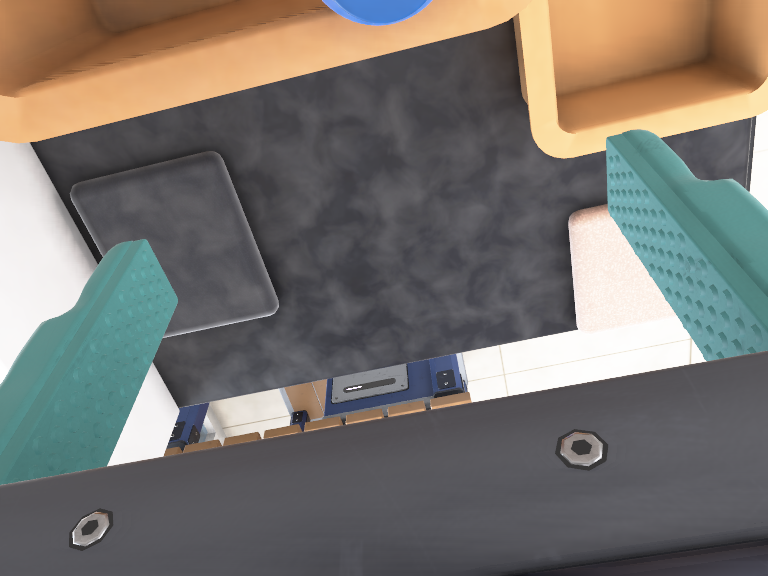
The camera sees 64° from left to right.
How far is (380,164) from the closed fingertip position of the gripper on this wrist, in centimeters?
56.4

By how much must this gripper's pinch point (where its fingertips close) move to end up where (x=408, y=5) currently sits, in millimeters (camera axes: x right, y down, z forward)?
(10, -80, 58)

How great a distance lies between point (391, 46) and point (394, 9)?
20.6 cm

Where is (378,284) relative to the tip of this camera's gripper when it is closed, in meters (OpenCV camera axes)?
(-0.005, 0.011, 0.636)

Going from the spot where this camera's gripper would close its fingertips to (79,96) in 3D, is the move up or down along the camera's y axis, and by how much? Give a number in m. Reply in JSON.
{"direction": "up", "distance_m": 0.114}

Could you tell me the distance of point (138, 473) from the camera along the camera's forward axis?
69 mm

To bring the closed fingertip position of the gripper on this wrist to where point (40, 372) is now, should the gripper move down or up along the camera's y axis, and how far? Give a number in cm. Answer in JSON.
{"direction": "down", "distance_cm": 3.1}

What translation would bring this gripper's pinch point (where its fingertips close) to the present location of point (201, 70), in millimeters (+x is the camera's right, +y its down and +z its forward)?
(-119, -129, 260)

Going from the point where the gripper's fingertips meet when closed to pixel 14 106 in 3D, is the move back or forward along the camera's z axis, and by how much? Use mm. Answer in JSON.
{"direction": "forward", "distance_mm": 270}

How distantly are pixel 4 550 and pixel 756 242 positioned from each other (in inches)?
4.27

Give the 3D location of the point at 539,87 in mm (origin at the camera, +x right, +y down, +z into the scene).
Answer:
(136, -175, 541)

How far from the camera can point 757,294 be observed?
88mm

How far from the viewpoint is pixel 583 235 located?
0.72m

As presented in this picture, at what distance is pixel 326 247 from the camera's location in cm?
75.7

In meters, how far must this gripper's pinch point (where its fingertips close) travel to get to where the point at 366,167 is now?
0.56

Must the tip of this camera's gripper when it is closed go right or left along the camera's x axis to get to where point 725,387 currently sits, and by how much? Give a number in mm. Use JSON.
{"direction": "right", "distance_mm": 35}

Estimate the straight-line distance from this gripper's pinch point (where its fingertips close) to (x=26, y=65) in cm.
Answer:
43.9

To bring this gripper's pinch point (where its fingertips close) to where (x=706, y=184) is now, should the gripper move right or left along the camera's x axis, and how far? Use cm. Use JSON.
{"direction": "right", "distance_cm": 6.1}

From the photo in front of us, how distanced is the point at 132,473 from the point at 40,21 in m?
0.55

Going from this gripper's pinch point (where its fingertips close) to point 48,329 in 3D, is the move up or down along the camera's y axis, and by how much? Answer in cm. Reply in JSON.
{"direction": "down", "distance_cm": 2.4}
